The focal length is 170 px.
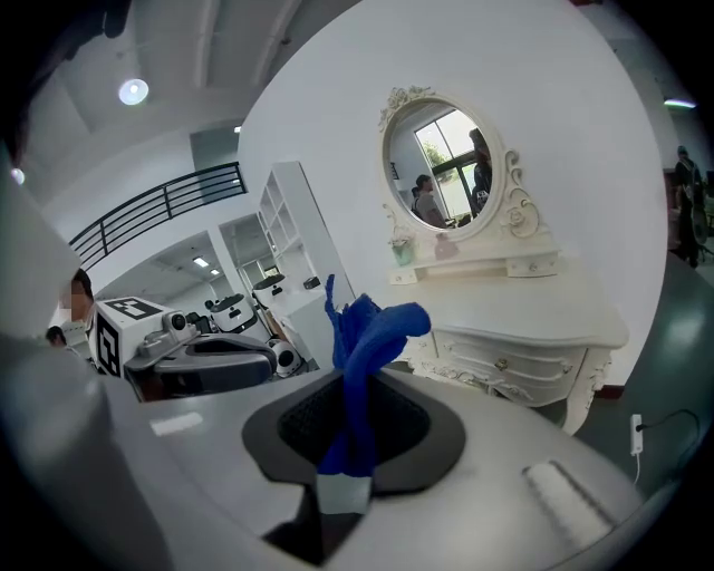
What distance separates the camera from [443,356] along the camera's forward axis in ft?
1.546

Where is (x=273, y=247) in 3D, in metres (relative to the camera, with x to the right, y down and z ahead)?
(-1.007, -0.447, 1.877)

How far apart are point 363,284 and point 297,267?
0.934 meters

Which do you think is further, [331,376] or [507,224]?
[507,224]

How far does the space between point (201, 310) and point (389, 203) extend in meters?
4.191

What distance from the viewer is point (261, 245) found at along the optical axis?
10.626 feet

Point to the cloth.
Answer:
[366,335]

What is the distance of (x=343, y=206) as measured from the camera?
1120mm

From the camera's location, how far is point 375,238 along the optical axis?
1036 millimetres

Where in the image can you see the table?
(534, 318)

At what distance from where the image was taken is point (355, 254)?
126.0 centimetres

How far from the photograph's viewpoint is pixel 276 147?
54.23 inches

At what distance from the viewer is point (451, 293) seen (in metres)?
0.553

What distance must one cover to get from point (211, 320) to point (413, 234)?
3037 millimetres

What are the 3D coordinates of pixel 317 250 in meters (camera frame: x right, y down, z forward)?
(-0.322, -0.272, 1.316)

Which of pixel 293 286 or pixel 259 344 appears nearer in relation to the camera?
pixel 259 344

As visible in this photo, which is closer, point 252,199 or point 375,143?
point 375,143

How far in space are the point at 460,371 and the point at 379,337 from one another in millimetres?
507

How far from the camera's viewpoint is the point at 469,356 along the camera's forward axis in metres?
0.390
